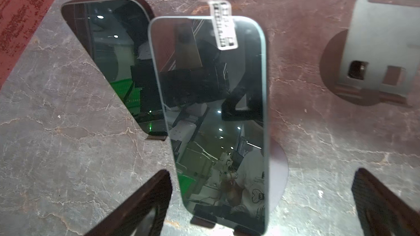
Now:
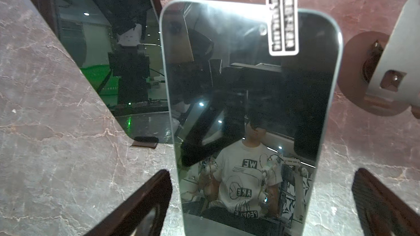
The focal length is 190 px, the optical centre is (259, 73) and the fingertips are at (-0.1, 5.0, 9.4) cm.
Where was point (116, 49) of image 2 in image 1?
[137, 62]
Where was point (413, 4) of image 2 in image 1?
[363, 2]
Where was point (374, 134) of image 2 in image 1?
[357, 123]
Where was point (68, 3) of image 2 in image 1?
[101, 28]
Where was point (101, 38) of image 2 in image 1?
[128, 56]
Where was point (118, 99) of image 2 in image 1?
[140, 108]
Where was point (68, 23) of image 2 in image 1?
[102, 46]
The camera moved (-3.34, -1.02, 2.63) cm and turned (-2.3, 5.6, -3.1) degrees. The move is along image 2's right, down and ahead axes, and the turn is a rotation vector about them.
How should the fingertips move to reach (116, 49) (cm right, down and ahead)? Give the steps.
In image 1: (137, 62)
Lens distortion: small
With the camera's turn undone = (137, 62) rotated by (2.3, -5.6, 3.1) degrees = (109, 46)
Shift in x = 109 - 116 = -7 px, too small to triangulate
Depth by eye ≈ 12.1 cm
Right of the camera = (x - centre x) · depth / focal length = (116 - 259) · 12.1 / 190 = -9.1 cm
Down from the camera = (y - centre y) · depth / focal length = (49 - 73) · 12.1 / 190 = -1.5 cm
Offset = (right, down, depth) - fingertips = (-9.1, -1.5, 12.1) - (-0.1, 5.0, 9.4) = (-9.0, -6.5, 2.7) cm
Is that point where the fingertips would close? no
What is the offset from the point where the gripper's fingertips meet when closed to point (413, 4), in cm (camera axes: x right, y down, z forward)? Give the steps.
In image 1: (363, 2)
Lens distortion: small
With the camera's turn undone = (363, 2) rotated by (2.3, -5.6, 3.1) degrees = (345, 2)
Shift in x = 345 - 413 = -68 px
Pixels from centre = 345 - 259 = 86 px
Depth = (focal length · move right - pixels from centre · move ahead) / shift = (190 · (-3.34) - 86 · 2.63) / (-68) = (-634.6 - 226.18) / (-68) = -860.78 / (-68) = 12.7 cm
Right of the camera ≈ 10.4 cm
Down from the camera ≈ -4.4 cm
Offset = (right, down, depth) - fingertips = (10.4, -4.4, 12.7) - (-0.1, 5.0, 9.4) = (10.5, -9.4, 3.3) cm
Is that point where the fingertips would close? no
